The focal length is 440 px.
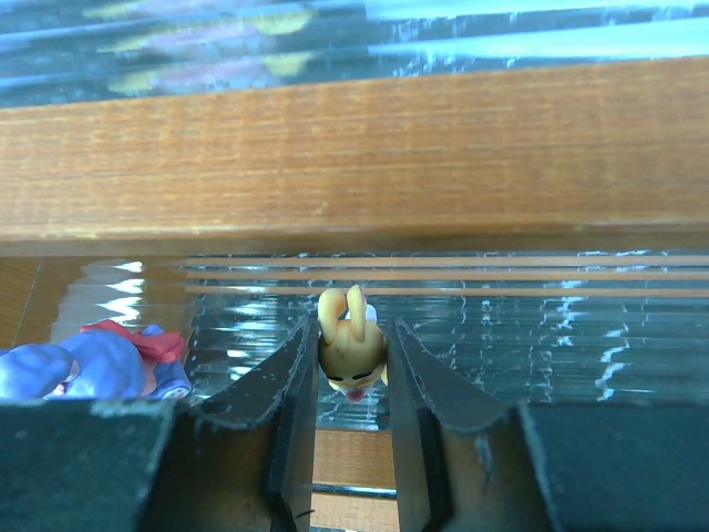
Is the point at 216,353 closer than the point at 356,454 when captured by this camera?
No

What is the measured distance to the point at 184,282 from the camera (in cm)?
33.8

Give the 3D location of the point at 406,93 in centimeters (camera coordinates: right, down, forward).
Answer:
(0.6, -2.1, 5.1)

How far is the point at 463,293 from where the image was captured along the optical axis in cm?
31.2

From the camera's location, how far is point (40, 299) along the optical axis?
0.219 meters

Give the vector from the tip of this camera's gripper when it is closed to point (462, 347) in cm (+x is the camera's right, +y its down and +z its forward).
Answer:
(7.6, 3.6, 16.2)

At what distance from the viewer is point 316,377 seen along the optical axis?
0.123 metres

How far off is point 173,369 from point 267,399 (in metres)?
0.117

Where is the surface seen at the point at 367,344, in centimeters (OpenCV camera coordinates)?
(0.2, 2.2, 12.8)

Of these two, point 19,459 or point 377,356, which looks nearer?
point 19,459

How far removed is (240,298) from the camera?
34.7cm

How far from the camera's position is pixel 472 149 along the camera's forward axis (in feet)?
0.158

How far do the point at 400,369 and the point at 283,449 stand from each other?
35 mm

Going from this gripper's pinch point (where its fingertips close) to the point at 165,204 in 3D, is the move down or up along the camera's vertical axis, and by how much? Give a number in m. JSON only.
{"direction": "up", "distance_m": 0.027}

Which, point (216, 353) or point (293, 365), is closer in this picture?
point (293, 365)

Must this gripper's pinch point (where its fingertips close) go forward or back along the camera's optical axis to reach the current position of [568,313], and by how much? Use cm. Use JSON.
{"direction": "forward", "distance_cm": 16.2}

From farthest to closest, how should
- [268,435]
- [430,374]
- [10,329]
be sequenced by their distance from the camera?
[10,329] > [430,374] > [268,435]

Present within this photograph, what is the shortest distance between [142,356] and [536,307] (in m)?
0.259

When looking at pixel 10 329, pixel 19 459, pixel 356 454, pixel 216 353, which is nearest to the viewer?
pixel 19 459

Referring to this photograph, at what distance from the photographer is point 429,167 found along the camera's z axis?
0.048 metres

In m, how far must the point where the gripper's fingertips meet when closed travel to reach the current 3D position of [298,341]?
0.034

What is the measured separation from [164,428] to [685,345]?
35.5 cm

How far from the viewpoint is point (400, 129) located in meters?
0.050

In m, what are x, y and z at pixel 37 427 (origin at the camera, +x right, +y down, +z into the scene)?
(-0.025, 0.012, 0.033)

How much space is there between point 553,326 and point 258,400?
0.926 ft

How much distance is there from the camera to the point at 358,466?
0.160m

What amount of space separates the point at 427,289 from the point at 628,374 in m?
0.150
